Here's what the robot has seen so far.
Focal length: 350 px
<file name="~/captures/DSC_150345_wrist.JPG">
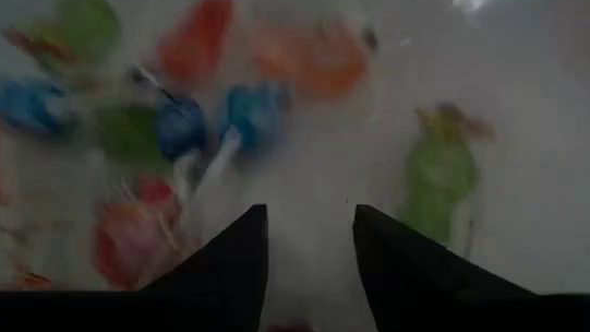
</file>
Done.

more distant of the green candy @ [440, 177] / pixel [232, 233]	the green candy @ [440, 177]
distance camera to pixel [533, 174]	5.2 inches
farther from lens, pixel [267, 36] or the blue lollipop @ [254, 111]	pixel [267, 36]
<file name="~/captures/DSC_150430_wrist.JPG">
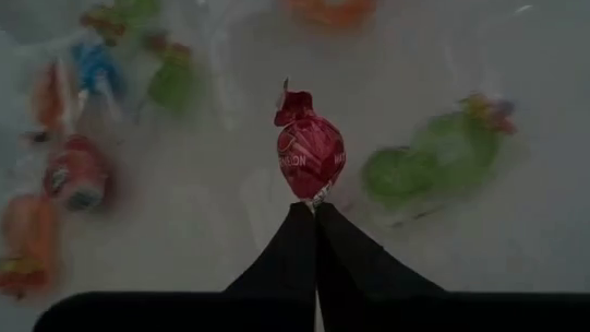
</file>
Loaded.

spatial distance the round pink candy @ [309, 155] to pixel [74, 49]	7.2 inches
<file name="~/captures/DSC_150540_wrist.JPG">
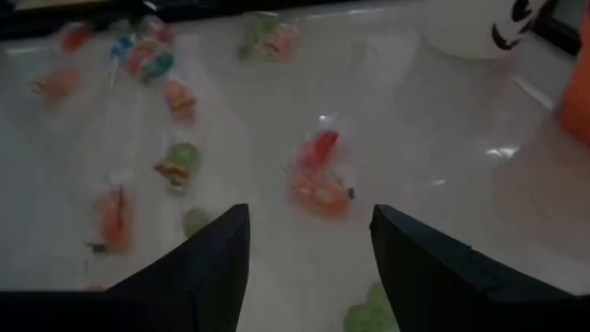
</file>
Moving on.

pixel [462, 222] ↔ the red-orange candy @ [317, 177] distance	4.3 inches
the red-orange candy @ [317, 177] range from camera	10.8 inches
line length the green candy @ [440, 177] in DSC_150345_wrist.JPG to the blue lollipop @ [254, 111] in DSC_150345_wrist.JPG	2.7 inches
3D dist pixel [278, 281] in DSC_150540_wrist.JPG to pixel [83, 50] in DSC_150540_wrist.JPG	15.8 inches
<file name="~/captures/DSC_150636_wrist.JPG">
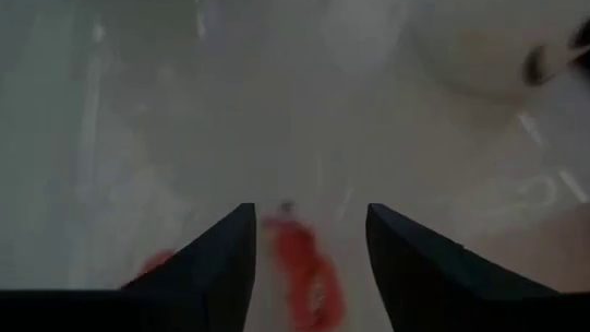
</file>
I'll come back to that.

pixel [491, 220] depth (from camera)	7.6 inches
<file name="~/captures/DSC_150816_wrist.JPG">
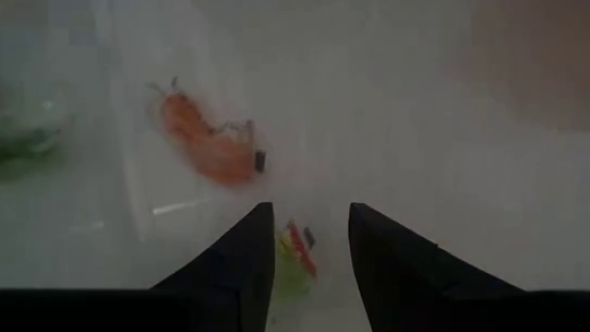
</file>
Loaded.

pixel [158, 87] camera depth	6.3 inches
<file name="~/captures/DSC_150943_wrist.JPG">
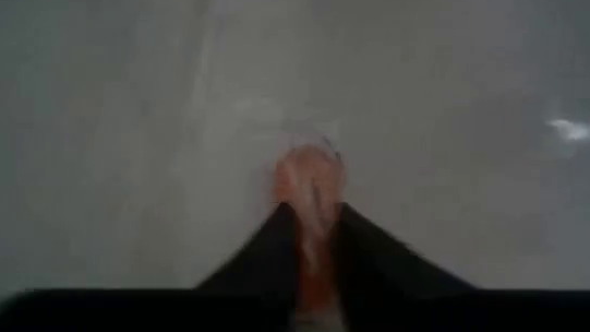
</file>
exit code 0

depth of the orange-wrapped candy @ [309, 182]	4.6 inches
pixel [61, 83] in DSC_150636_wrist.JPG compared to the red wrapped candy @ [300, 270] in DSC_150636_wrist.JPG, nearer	the red wrapped candy @ [300, 270] in DSC_150636_wrist.JPG
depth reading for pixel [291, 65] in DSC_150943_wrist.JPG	5.7 inches
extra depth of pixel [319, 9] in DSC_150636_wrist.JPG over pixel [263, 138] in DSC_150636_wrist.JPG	3.1 inches
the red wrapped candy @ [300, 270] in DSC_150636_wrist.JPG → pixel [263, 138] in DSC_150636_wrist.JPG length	2.9 inches
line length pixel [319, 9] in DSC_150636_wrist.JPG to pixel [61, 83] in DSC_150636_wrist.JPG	7.4 inches
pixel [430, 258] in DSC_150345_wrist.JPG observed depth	2.8 inches
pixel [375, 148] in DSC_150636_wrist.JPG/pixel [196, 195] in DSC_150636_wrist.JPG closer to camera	pixel [196, 195] in DSC_150636_wrist.JPG
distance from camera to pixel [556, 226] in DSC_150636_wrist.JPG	7.9 inches
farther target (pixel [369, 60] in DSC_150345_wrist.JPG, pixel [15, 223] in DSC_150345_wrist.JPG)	pixel [369, 60] in DSC_150345_wrist.JPG
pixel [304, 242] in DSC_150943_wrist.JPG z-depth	4.3 inches
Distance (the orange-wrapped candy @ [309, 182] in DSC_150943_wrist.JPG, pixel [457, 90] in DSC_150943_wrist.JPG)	3.2 inches
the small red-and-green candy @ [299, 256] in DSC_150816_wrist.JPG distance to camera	6.1 inches
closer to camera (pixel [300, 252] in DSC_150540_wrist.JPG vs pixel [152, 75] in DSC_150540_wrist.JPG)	pixel [300, 252] in DSC_150540_wrist.JPG
